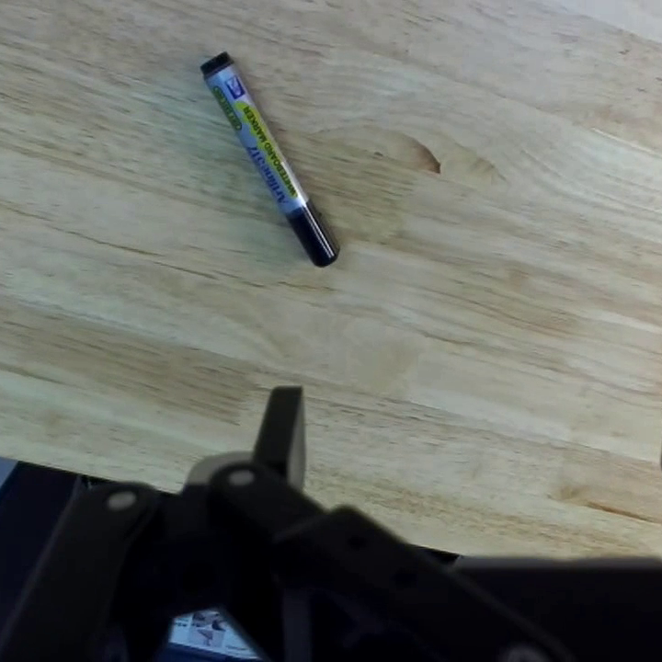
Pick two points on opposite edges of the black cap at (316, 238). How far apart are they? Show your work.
Actual span ≈ 3.7 cm
Edges: (299, 208), (331, 263)
Span in pixels = √((331 - 299)² + (263 - 208)²) = 64 px
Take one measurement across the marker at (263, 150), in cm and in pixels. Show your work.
Actual span ≈ 12.8 cm
Edges: (211, 58), (329, 265)
Span in pixels = √((329 - 211)² + (265 - 58)²) = 238 px
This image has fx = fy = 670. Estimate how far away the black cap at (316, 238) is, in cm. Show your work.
Depth = focal length × actual span / span in pixels = 670 × 3.7 / 64 = 38.7 cm
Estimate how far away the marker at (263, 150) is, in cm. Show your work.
Depth = focal length × actual span / span in pixels = 670 × 12.8 / 238 = 36.0 cm
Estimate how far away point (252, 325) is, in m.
0.433
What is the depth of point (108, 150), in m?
0.382
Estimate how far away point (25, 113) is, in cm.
37.2
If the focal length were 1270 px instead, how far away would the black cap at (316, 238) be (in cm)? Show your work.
Depth = focal length × actual span / span in pixels = 1270 × 3.7 / 64 = 73.4 cm
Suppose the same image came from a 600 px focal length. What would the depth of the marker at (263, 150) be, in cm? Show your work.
Depth = focal length × actual span / span in pixels = 600 × 12.8 / 238 = 32.3 cm
